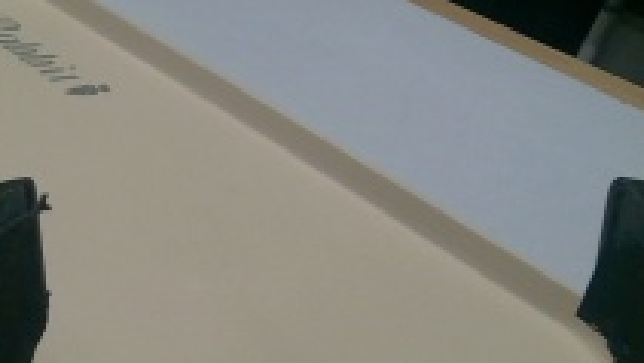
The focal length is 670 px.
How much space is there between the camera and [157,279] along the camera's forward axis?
219mm

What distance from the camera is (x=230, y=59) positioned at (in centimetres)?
36.1

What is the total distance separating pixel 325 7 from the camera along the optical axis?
0.453 metres

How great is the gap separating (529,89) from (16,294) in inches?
15.53

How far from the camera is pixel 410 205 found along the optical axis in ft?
0.908

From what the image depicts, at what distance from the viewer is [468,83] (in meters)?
0.412

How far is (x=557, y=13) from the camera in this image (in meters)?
1.692

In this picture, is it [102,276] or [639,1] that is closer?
[102,276]

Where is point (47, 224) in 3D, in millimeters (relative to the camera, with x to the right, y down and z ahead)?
(-96, 15, 224)

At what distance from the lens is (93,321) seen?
0.651ft

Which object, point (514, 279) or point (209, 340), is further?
point (514, 279)

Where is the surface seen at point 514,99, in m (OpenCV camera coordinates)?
(0.115, -0.050, 0.412)

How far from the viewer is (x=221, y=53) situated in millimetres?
362

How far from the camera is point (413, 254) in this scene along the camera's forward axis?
26.6 centimetres

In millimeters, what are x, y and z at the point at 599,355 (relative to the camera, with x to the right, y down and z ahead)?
(97, 61, 245)

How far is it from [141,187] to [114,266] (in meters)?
0.044

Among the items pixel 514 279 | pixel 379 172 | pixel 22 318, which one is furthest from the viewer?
pixel 379 172

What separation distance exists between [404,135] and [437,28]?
16.1 centimetres

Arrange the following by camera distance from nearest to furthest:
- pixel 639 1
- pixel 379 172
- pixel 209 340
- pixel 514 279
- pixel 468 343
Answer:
pixel 209 340 < pixel 468 343 < pixel 514 279 < pixel 379 172 < pixel 639 1

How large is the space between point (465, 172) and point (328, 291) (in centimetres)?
12.2

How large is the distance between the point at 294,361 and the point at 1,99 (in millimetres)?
171

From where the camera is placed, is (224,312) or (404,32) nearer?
(224,312)

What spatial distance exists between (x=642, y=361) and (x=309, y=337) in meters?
0.141
